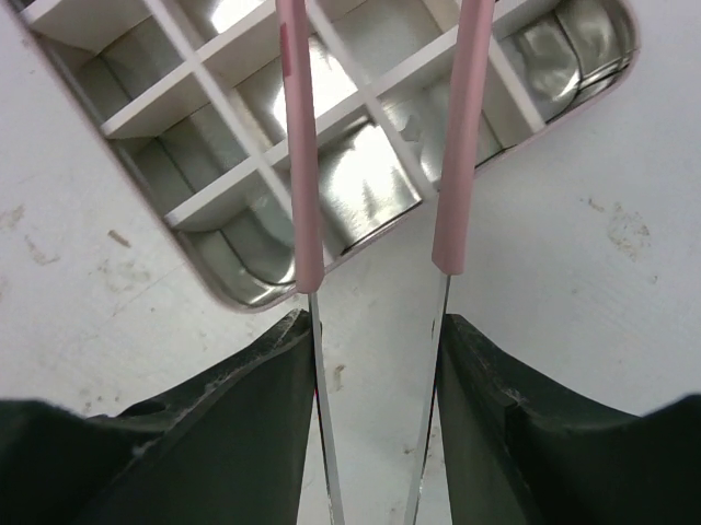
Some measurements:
How far away from the viewer does the spot at [330, 34] sit?
Answer:
The depth is 168 millimetres.
Estimate the distance from the camera to the spot at [233, 447].
Answer:
I'd estimate 68 millimetres.
closest to cam between the spot at [123, 133] and the spot at [101, 168]?
Answer:
It's the spot at [123, 133].
Is it the spot at [479, 269] or the spot at [459, 493] that's farther from the camera?
Answer:
It would be the spot at [479, 269].
Compute the norm of the vector from the spot at [233, 447] to the spot at [123, 133].
Answer:
It's about 160 millimetres.
Camera-to-spot at [2, 109] range?
Answer:
It's roughly 235 millimetres from the lens.
